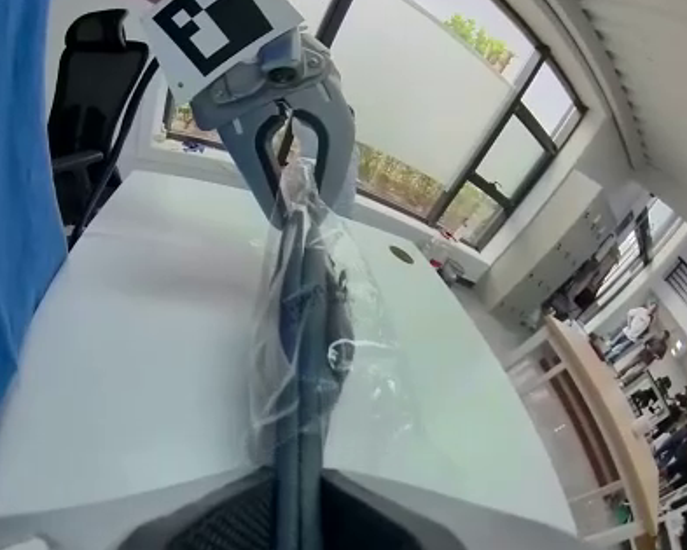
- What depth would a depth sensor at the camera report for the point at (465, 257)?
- 299.1 centimeters or so.
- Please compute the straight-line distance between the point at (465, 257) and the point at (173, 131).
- ~305.9 centimeters
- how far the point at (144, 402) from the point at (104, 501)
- Approximately 6.6 centimeters.
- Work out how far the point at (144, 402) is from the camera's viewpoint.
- It's about 12.3 centimeters away.
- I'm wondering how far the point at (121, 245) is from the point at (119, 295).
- About 7.7 centimeters.
